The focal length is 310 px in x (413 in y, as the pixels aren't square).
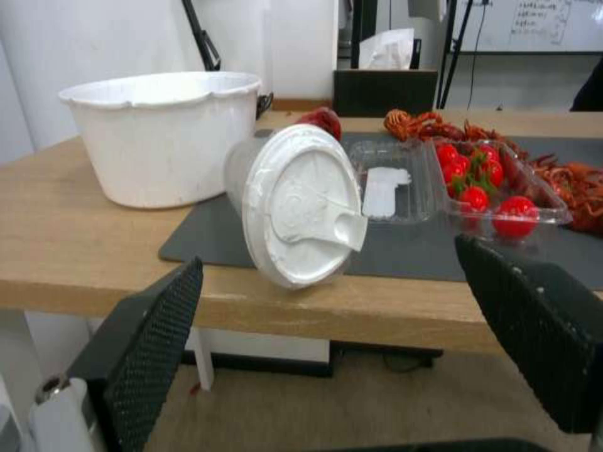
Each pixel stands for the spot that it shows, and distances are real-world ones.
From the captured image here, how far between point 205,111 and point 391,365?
109.9 cm

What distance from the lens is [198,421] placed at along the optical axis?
1027 millimetres

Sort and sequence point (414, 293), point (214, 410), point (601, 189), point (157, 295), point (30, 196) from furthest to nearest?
1. point (214, 410)
2. point (30, 196)
3. point (601, 189)
4. point (414, 293)
5. point (157, 295)

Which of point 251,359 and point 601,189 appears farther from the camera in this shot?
point 251,359

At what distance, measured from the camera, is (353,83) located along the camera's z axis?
26.90 inches

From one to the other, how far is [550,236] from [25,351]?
0.627 m

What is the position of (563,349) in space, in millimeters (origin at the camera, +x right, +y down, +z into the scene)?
(60, 21, 69)

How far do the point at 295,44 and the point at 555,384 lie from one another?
770mm

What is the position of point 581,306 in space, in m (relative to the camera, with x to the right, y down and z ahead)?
(0.066, 0.014, 0.071)

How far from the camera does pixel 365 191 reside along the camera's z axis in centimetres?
35.4

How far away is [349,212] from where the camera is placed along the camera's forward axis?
214 millimetres

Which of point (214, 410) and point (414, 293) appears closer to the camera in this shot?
point (414, 293)

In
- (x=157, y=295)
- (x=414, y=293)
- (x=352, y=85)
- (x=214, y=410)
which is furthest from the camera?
(x=214, y=410)

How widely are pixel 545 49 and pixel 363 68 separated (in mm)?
2418

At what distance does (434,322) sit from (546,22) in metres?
2.902

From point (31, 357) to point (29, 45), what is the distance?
0.743 metres

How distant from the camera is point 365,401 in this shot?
1.070 m

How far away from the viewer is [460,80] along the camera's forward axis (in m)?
2.513

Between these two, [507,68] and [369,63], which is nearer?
[369,63]

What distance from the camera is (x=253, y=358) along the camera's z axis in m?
1.174

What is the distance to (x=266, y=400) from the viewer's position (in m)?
1.081

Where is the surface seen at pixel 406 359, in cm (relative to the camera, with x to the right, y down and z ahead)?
(42.1, 38.8, 120.6)

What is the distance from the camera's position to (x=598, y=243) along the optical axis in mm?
275
